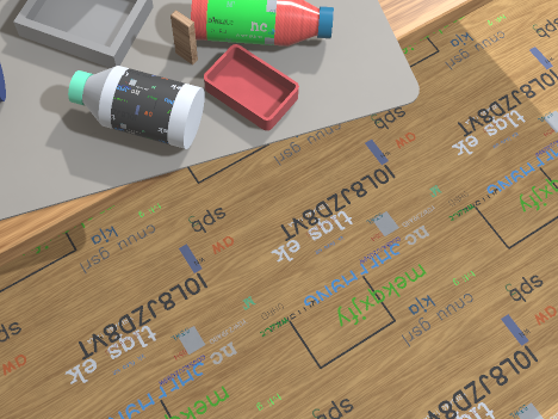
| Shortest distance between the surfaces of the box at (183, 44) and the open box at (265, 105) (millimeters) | 24 mm |
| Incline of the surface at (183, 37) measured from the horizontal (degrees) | 90° |
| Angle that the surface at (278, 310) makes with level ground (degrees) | 0° |
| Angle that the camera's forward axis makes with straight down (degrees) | 24° |
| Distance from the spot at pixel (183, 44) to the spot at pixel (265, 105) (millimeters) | 97 mm |
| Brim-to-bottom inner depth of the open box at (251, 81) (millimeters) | 16 mm |
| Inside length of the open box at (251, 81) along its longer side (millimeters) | 73 mm |
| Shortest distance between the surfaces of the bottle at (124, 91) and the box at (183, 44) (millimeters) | 43 mm |
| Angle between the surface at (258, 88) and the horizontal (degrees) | 0° |
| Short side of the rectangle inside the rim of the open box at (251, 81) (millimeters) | 45 mm |
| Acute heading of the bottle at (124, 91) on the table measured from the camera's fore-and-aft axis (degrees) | 77° |
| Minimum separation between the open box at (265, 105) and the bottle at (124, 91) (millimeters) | 16 mm |
